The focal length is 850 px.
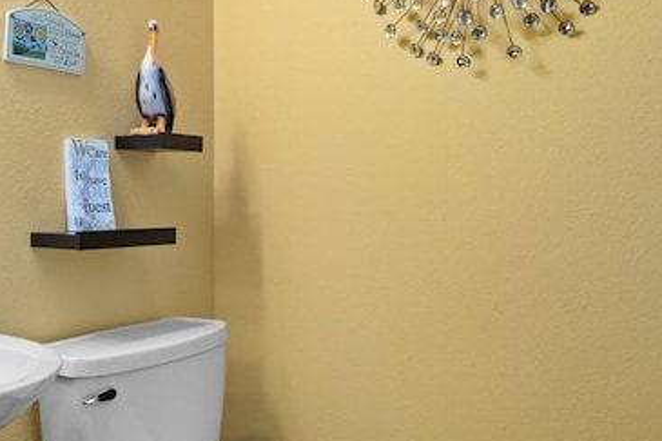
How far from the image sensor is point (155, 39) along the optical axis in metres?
1.87

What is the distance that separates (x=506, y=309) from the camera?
1.86m

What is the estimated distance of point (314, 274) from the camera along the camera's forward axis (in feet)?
6.80

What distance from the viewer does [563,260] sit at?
1.81m

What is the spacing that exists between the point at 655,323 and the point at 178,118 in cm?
116

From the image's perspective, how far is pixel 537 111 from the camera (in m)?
1.82

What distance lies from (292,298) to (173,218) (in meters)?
0.35

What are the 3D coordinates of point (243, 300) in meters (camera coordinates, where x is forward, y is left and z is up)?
(2.18, 0.22, -0.20)

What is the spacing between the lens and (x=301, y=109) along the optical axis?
207cm

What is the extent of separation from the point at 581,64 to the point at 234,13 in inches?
34.5

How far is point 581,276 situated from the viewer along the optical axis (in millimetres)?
1795

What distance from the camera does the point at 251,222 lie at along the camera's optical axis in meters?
2.16

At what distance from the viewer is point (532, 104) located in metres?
1.82

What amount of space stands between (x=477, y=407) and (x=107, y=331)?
824mm

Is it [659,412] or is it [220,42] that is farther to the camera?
[220,42]

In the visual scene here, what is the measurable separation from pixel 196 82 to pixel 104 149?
41cm

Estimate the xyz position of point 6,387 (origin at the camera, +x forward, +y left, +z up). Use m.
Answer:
(1.06, 0.41, -0.21)

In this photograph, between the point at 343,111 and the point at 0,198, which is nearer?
the point at 0,198

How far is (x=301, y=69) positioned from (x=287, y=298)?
56 centimetres

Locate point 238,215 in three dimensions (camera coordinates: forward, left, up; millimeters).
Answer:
(2179, 238, 14)
